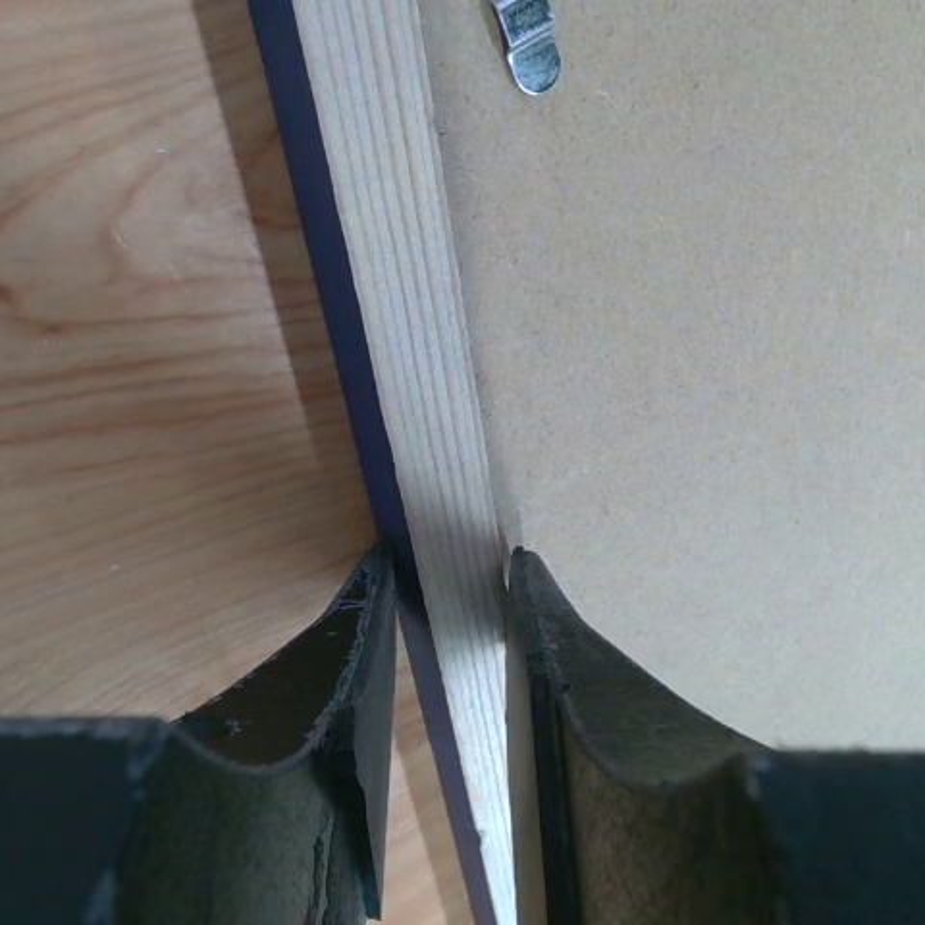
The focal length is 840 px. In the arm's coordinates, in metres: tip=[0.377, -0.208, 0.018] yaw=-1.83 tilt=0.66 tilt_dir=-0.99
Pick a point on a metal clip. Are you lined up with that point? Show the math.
Metal clip: pixel (528, 62)
Where the gripper would land if it went straight down: (454, 568)
Gap right in the image ≈ 0.011 m
Gap up in the image ≈ 0.082 m
Image right, in the arm's axes = (cos(yaw), sin(yaw)) = (cos(-1.83), sin(-1.83)) = (-0.256, -0.967)
Image up, in the arm's axes = (-sin(yaw), cos(yaw)) = (0.967, -0.256)
Move = gap right * image right + gap up * image up = 0.011 * (-0.256, -0.967) + 0.082 * (0.967, -0.256) = (0.076, -0.032) m
Target = tip + move = (0.377, -0.208) + (0.076, -0.032) = (0.453, -0.240) m
Length of the move = sqrt(0.076^2 + (-0.032)^2) = 0.082 m
Lined up (within 0.02 m)? 0.082 >= 0.02, so no
